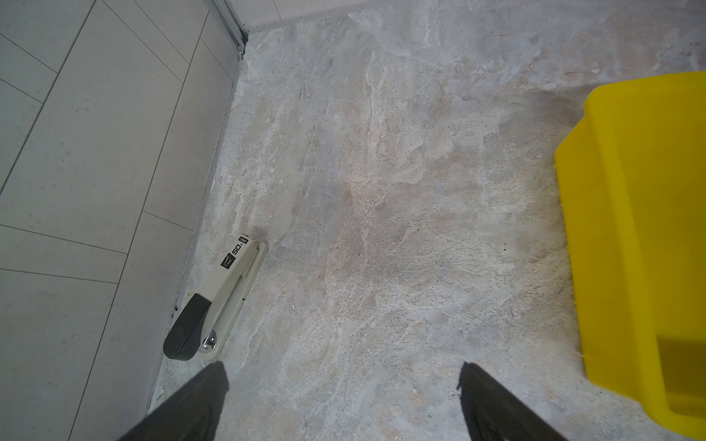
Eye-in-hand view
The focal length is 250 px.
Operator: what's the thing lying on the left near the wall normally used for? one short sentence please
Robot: it's used to fasten sheets of paper together.
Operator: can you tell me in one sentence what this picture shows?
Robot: a stapler lies on a mottled grey stone-look surface by a tiled wall, with a yellow plastic bin on the right and two dark gripper fingers at the bottom edge.
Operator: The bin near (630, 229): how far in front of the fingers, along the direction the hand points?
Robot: roughly 9.1 cm
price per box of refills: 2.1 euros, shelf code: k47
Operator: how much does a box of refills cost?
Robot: 2.1 euros
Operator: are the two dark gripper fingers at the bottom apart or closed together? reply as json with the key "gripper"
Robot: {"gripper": "apart"}
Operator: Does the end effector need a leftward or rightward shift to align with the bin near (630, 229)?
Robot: right
